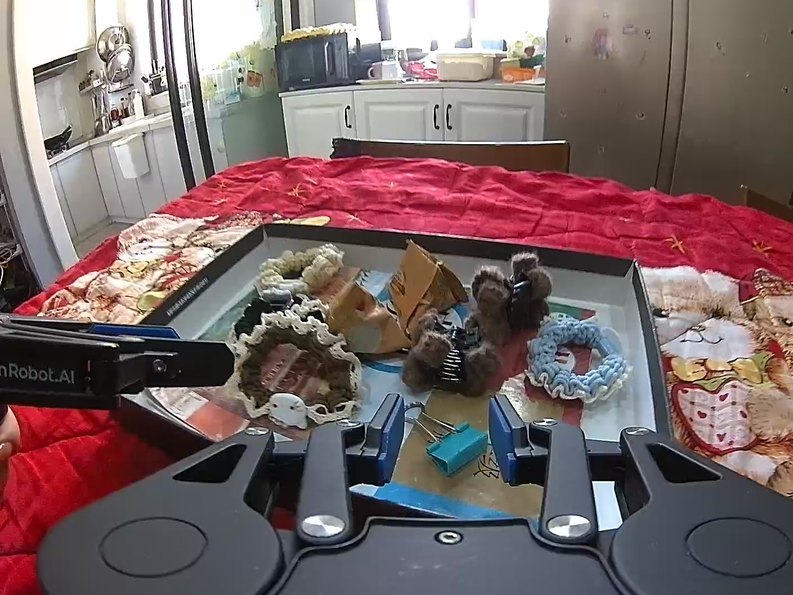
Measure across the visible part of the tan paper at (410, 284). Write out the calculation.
True size ≈ 4.1 cm
Opposite edges: (390, 295), (445, 266)
Size in pixels = √((445 - 390)² + (295 - 266)²) = 62 px
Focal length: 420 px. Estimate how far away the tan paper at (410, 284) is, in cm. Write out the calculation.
Distance from the camera = focal length × true size / size in pixels = 420 × 4.1 / 62 = 27.8 cm
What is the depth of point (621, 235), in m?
0.401
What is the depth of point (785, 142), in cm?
95.6
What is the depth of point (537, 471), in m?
0.094
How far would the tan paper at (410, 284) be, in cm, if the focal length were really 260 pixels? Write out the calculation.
Distance from the camera = focal length × true size / size in pixels = 260 × 4.1 / 62 = 17.2 cm
